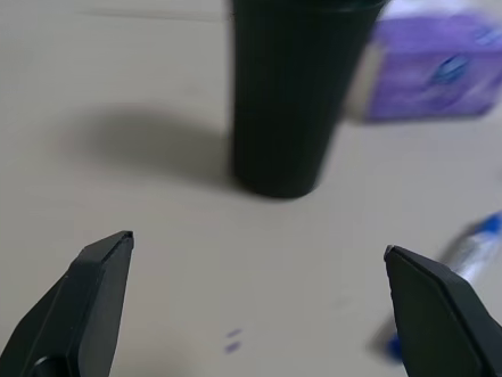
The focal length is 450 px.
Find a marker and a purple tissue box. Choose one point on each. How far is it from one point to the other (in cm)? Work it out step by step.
Marker: at (476, 252), depth ≈ 24.6 cm
Purple tissue box: at (443, 65), depth ≈ 33.5 cm
Gap in the image plane ≈ 14.0 cm
Depth gap = 33.5 - 24.6 = 8.9 cm
Total distance = √(gap in the image plane² + depth gap²) = √(14.0² + 8.9²) = 16.6 cm
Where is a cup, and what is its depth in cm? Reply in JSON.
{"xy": [304, 16], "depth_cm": 20.3}
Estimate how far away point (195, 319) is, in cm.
22.1
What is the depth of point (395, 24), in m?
0.343
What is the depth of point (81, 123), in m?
0.347
